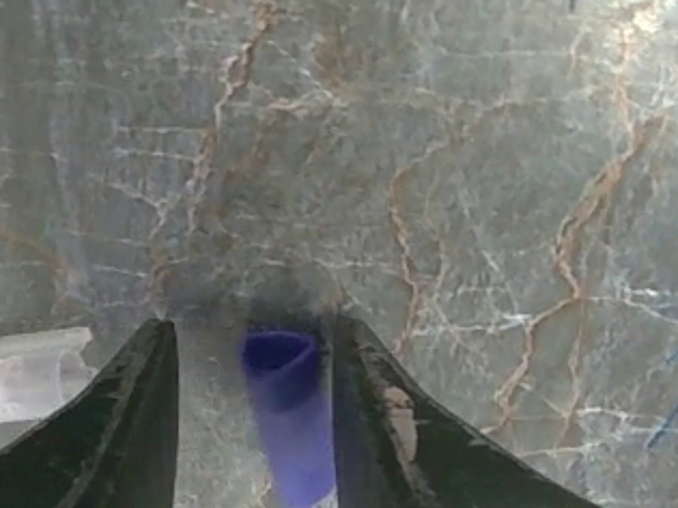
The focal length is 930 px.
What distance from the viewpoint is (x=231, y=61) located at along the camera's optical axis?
0.127 metres

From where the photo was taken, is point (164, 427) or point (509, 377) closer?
point (164, 427)

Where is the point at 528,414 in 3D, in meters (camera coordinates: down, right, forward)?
(0.027, 0.031, 0.158)

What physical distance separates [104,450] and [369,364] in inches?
1.58

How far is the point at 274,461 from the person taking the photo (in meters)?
0.161

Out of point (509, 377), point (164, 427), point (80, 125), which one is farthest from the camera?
point (509, 377)

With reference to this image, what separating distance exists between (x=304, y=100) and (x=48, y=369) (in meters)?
0.068

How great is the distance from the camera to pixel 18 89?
0.131 m

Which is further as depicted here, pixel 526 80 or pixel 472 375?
pixel 472 375

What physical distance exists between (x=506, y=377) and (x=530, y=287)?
0.71 inches

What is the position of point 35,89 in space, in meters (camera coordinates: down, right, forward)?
(-0.024, -0.044, 0.131)

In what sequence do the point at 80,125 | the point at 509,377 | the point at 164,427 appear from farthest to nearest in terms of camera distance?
the point at 509,377
the point at 80,125
the point at 164,427

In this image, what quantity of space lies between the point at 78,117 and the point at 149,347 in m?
0.035

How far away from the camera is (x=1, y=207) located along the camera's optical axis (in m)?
0.142

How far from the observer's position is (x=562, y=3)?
12.1 cm

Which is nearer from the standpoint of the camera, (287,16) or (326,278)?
(287,16)

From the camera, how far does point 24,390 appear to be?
0.162 metres

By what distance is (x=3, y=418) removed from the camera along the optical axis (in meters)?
0.166

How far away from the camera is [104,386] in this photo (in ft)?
0.360

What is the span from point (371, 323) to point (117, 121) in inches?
2.01

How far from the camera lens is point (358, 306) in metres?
0.148

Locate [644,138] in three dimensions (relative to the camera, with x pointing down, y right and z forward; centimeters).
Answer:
(-1.6, 4.1, 13.0)

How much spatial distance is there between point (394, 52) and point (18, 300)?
0.075 metres
